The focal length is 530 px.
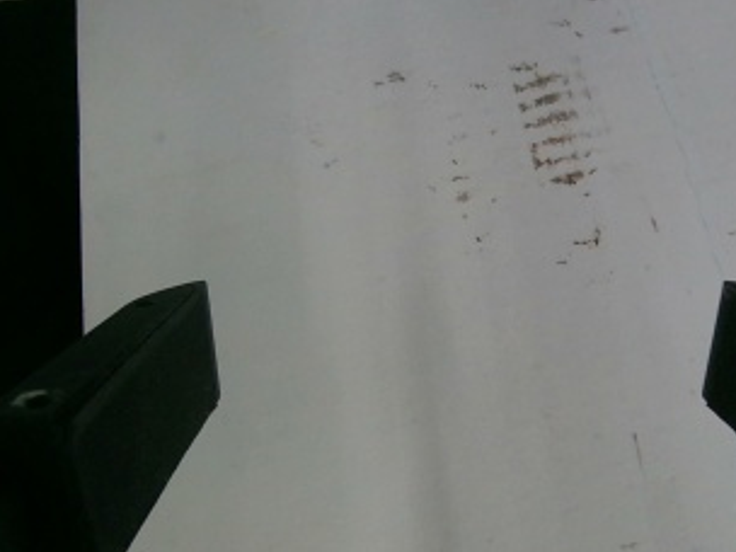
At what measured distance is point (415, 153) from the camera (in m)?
0.26

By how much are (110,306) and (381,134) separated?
15.3 cm

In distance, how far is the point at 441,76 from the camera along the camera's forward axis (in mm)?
273

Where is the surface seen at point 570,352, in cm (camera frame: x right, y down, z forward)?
(9.3, 3.5, 23.6)

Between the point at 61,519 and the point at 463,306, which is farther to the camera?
the point at 463,306

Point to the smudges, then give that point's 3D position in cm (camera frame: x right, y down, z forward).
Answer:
(553, 127), at (9.6, -7.7, 26.2)

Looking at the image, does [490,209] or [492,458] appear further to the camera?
[490,209]

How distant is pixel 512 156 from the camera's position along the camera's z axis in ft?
0.85

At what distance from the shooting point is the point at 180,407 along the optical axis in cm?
8.5

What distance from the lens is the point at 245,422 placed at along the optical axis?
0.24 meters

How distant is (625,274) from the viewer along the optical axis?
24.2 cm

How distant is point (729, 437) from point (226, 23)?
323 millimetres

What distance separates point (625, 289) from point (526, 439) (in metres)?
0.09

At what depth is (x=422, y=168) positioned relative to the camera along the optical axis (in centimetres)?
26.1

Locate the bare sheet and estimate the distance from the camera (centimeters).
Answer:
(325, 282), 25.1 centimeters

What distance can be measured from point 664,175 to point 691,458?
136 mm

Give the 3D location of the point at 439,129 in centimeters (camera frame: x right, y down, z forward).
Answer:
(3.7, -7.5, 26.6)

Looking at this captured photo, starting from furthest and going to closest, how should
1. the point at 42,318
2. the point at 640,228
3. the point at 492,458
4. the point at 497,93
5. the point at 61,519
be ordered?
the point at 42,318
the point at 497,93
the point at 640,228
the point at 492,458
the point at 61,519

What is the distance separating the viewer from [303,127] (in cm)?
27.0
